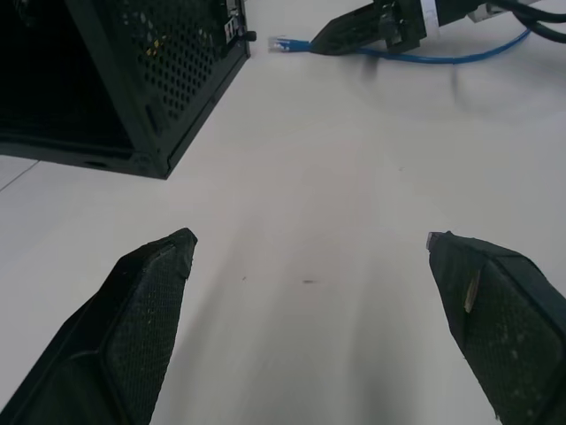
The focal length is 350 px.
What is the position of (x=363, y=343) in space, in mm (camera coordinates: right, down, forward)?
(36, 57, 155)

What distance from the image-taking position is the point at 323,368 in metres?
0.149

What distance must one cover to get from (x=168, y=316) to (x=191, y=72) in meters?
0.216

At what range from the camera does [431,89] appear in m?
0.286

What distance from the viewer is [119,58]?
18.2 centimetres

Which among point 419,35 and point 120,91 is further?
point 419,35

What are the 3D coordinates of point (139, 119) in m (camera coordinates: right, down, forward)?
(-0.086, -0.056, 0.208)

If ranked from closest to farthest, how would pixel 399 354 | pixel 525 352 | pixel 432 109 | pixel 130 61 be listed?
pixel 525 352, pixel 399 354, pixel 130 61, pixel 432 109

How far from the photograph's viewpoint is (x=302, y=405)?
14.0 centimetres

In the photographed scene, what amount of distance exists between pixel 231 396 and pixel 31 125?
9.84 inches

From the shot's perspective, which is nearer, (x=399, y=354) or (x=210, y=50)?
(x=399, y=354)

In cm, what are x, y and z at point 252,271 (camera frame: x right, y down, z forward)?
(-1.6, 3.0, 18.5)

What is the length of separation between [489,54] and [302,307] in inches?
11.63

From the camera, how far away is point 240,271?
0.607 feet

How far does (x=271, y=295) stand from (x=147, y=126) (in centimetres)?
12.9

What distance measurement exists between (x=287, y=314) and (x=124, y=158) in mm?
157

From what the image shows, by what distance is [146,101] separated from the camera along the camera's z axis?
0.210 metres

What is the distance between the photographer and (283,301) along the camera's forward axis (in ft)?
0.564

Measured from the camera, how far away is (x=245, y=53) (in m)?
0.338

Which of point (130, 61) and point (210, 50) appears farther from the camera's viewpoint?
point (210, 50)

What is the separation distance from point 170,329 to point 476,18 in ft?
1.070

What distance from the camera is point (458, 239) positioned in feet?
0.288

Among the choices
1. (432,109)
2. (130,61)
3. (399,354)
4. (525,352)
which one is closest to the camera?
(525,352)
